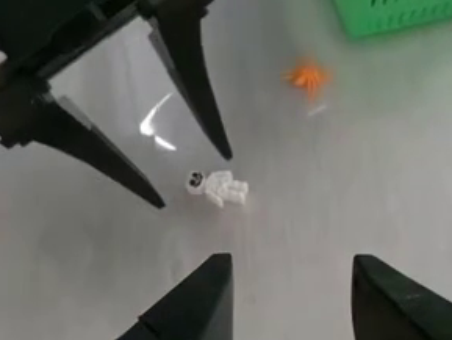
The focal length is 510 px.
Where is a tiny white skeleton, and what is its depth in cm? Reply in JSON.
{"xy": [216, 187], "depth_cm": 27.6}
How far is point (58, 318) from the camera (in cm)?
26.5
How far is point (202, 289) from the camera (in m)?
0.087
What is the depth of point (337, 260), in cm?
26.4
